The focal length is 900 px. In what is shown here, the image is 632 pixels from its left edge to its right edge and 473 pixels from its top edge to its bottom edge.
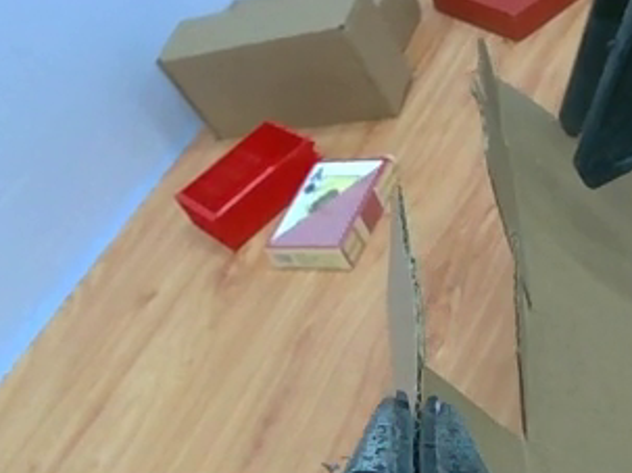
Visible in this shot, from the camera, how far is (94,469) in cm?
58.2

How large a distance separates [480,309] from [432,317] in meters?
0.031

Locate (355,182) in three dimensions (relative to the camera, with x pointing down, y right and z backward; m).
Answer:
(-0.037, 0.030, -0.647)

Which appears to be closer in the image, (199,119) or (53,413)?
(53,413)

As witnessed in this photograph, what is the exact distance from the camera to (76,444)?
0.608 m

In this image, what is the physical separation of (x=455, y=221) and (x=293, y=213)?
122mm

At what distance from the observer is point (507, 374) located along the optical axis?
1.597ft

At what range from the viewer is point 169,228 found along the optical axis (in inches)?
29.72

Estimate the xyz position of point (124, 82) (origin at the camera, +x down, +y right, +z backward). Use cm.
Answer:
(-12.8, -15.8, -79.9)

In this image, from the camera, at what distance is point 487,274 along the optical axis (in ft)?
1.800

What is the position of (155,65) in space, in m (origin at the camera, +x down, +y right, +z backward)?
(-0.147, -0.136, -0.824)

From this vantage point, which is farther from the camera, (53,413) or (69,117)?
(69,117)

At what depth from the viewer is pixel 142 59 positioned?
814 mm

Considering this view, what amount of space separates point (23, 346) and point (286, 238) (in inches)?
9.52

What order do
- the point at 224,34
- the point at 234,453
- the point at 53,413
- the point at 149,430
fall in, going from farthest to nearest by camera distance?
the point at 224,34 > the point at 53,413 > the point at 149,430 > the point at 234,453

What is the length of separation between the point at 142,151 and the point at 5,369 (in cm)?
22.0

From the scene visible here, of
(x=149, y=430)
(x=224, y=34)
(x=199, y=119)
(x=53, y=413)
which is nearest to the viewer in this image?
(x=149, y=430)

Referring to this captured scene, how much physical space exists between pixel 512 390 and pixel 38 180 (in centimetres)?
43.3

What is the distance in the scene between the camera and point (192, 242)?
723 mm

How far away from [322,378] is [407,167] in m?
0.192

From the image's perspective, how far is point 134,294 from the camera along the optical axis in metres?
0.706

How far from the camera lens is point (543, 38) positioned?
2.337ft

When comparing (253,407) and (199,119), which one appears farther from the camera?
(199,119)
